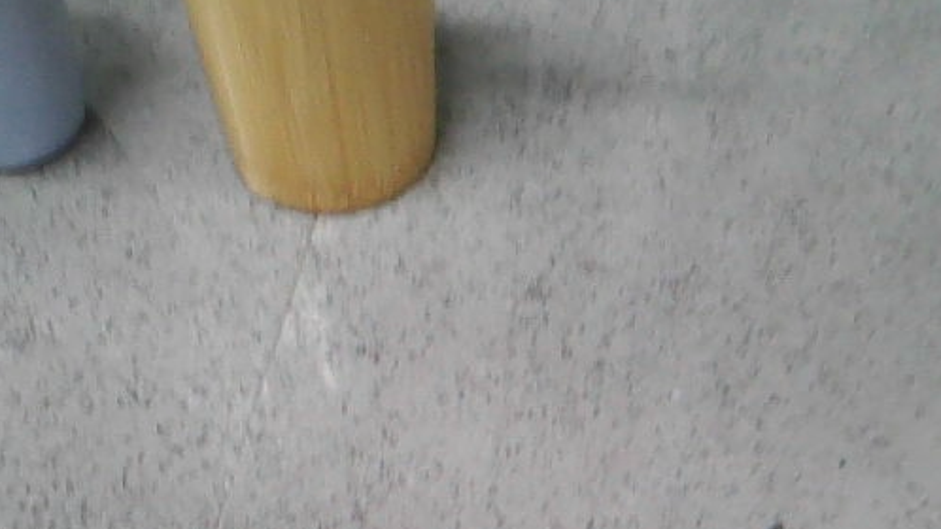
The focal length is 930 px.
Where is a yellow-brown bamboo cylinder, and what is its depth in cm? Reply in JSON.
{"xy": [314, 38], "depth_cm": 27.9}
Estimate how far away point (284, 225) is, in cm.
34.2
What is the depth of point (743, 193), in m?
0.348
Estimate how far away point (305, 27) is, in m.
0.275
